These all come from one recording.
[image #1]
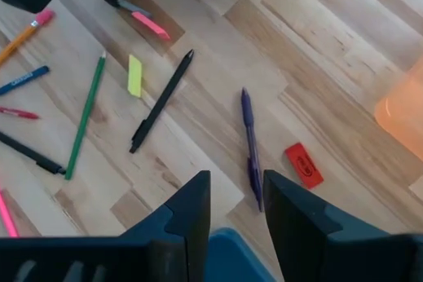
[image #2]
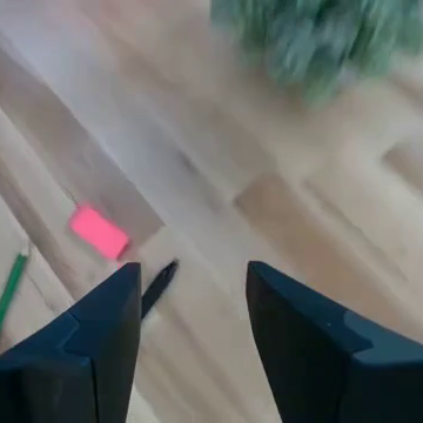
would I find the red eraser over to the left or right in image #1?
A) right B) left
A
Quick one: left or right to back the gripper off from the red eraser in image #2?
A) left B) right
B
